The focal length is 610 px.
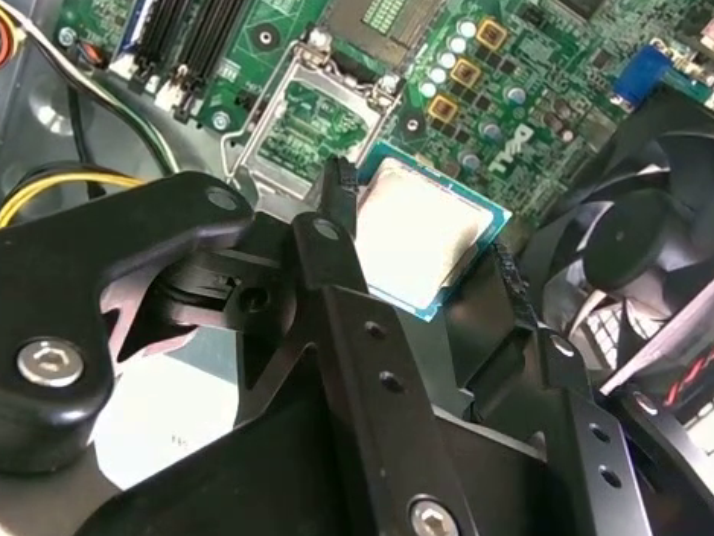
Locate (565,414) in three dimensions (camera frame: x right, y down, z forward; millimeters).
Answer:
(33, 23, 95)

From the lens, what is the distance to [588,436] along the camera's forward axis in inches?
3.55

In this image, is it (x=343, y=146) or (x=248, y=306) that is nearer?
(x=248, y=306)

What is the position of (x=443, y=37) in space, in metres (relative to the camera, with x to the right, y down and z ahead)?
(0.037, -0.098, 0.256)

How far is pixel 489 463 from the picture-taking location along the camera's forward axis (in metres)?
0.084

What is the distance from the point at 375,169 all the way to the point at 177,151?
183 millimetres

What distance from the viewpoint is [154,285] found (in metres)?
0.101

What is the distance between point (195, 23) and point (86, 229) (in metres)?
0.197

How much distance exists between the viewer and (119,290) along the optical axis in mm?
83

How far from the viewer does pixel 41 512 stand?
0.200ft

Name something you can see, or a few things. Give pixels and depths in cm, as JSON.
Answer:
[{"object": "motherboard", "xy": [550, 55], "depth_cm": 26.1}, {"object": "cpu", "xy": [416, 230], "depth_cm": 14.5}]

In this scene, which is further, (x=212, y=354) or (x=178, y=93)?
(x=178, y=93)

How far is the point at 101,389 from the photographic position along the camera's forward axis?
65 millimetres

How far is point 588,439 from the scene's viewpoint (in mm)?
90

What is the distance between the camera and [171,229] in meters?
0.093

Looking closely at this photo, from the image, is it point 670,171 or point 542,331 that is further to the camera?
point 670,171

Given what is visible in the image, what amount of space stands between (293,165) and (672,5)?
17.9 cm
